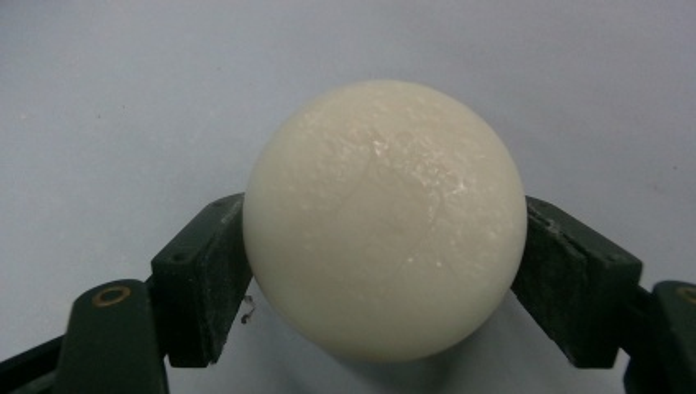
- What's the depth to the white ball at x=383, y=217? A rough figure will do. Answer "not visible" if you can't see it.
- 6 centimetres
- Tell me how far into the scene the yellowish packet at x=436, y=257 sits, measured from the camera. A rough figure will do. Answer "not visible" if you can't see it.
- not visible
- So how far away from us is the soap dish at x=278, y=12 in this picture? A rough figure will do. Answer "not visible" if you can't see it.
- not visible
